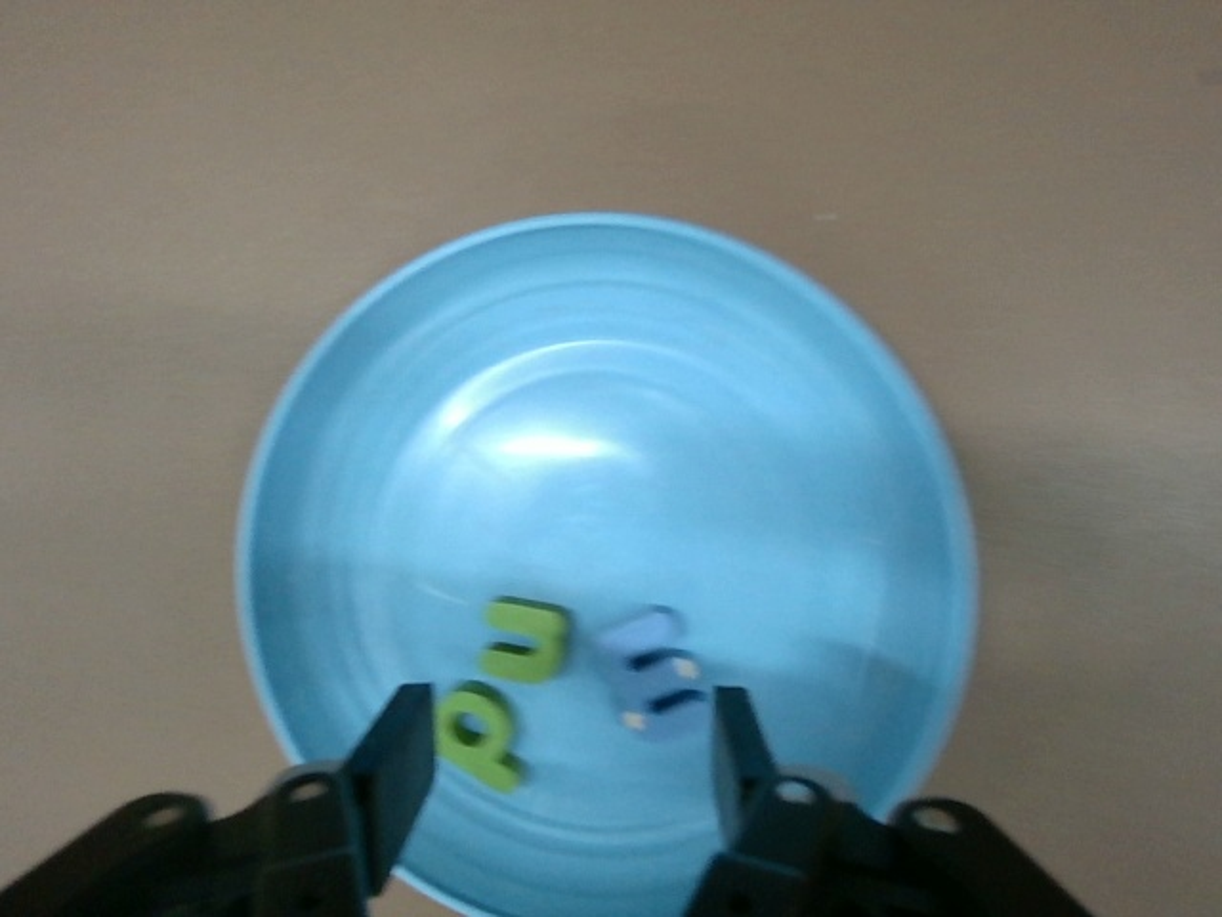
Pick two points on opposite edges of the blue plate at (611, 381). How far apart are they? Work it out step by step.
True size: about 19.8 cm
Opposite edges: (269, 718), (927, 407)
Apparent size = sqrt((927 - 269)^2 + (718 - 407)^2) = 728 px
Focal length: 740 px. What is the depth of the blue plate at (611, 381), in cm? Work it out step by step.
Depth = focal length * true size / apparent size = 740 * 19.8 / 728 = 20.1 cm
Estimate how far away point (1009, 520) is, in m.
0.208
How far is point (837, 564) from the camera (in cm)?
20.5
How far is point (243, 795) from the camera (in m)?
0.241
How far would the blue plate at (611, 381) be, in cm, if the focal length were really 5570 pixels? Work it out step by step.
Depth = focal length * true size / apparent size = 5570 * 19.8 / 728 = 151.5 cm
